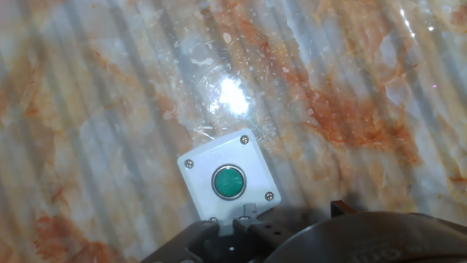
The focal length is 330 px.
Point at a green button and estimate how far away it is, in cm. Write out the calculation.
Location: (229, 183)
Edges: (222, 168), (235, 195)
Size in pixels = √((235 − 222)² + (195 − 168)²) = 30 px
Actual size ≈ 2.5 cm
Depth = focal length × actual size / size in pixels = 330 × 2.5 / 30 = 27.5 cm
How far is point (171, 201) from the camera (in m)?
0.35
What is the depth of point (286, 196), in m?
0.35
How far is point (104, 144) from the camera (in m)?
0.35
